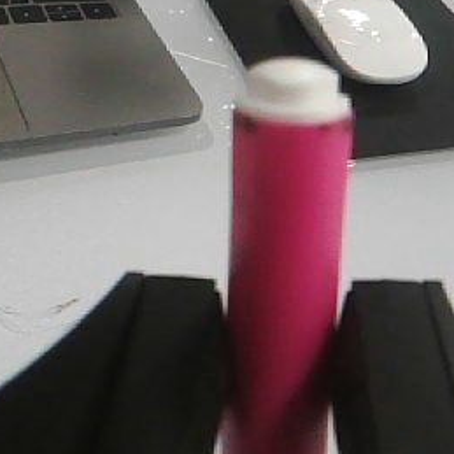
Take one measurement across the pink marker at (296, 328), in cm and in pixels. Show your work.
Actual span ≈ 1.3 cm
Edge pixels: (230, 326), (333, 330)
Apparent span = √((333 − 230)² + (330 − 326)²) = 103 px
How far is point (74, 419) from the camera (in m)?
0.081
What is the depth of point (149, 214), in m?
0.366
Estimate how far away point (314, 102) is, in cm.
9.6
